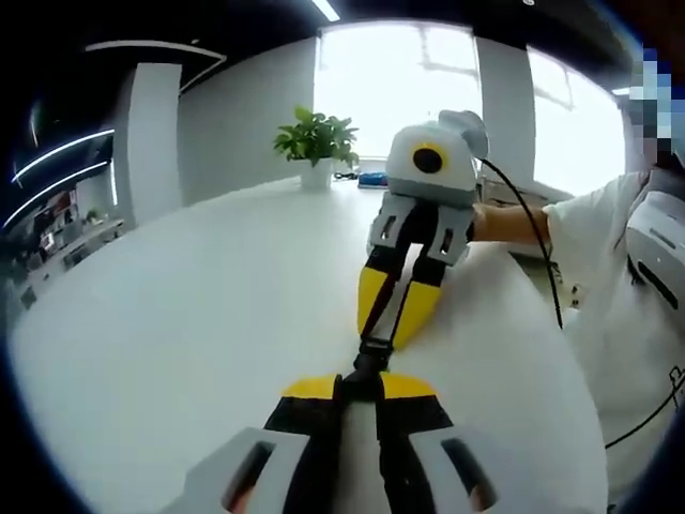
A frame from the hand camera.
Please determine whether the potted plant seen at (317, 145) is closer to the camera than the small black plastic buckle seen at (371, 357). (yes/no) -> No.
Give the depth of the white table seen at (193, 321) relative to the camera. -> 175 mm.
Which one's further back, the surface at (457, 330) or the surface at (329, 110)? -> The surface at (329, 110).
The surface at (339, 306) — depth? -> 204 mm.
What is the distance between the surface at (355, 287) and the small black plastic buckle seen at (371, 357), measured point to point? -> 102 mm.
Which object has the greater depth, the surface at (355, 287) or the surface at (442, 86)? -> The surface at (442, 86).
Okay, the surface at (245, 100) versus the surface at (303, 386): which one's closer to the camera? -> The surface at (303, 386).
